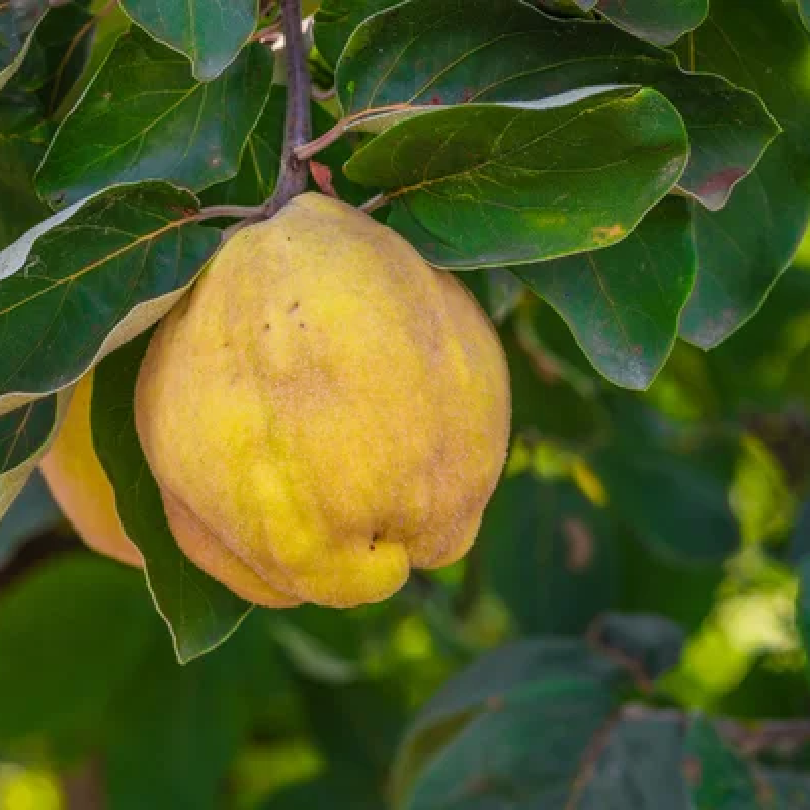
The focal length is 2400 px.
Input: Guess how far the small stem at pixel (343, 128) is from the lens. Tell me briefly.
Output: 54.4 cm or so.
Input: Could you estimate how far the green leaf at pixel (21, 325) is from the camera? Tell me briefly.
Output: It's 52.7 cm away.
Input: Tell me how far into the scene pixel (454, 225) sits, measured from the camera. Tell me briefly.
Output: Pixel (454, 225) sits about 54.3 cm away.
